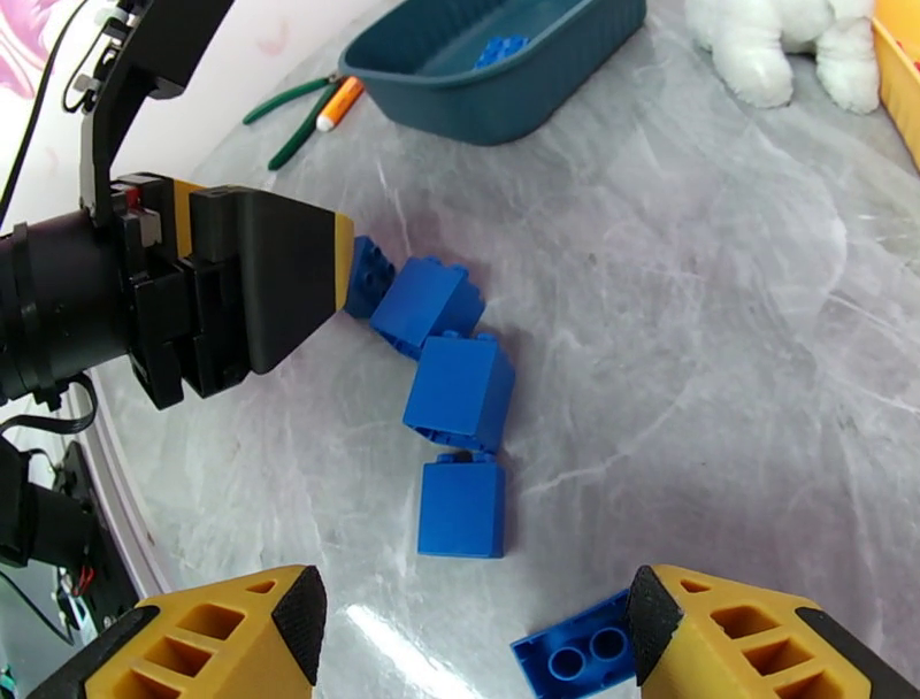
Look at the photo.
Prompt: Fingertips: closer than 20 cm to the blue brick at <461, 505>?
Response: Yes

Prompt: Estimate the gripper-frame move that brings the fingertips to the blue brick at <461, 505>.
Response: 0.6 cm to the left, 5.2 cm down, 7.9 cm forward

